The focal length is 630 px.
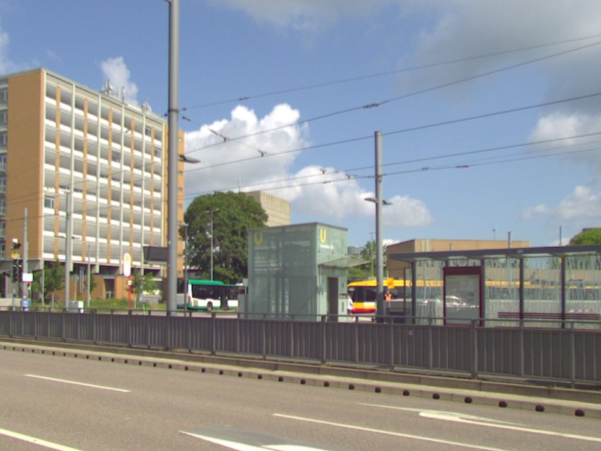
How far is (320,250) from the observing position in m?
25.5

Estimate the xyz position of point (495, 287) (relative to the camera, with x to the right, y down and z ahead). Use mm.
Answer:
(6241, 1970, 20892)

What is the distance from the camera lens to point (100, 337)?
15548 millimetres

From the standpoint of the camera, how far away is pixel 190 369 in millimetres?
12781

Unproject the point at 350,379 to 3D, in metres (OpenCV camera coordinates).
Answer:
(0.88, 2.68, 11.21)

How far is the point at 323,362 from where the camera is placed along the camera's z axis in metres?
11.7

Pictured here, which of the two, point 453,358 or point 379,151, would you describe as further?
point 379,151

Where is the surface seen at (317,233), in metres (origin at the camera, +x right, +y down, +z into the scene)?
(0.64, 0.35, 25.37)

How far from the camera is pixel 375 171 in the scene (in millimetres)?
23465

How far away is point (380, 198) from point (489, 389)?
13977mm

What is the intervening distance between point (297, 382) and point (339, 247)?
16.2 metres

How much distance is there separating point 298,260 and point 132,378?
14.9 metres

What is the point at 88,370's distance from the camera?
12431 millimetres

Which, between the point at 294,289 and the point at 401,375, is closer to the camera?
the point at 401,375

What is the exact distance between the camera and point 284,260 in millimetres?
26145

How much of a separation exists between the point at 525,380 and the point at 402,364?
1.91 metres

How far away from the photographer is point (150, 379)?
11.2m

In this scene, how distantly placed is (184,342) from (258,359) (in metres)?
2.15

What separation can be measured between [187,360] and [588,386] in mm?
7879

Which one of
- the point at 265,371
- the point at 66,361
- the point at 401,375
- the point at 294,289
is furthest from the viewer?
the point at 294,289

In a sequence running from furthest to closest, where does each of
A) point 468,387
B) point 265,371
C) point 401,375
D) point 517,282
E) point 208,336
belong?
point 517,282, point 208,336, point 265,371, point 401,375, point 468,387

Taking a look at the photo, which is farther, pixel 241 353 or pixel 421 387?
pixel 241 353

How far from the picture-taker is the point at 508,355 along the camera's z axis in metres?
9.82
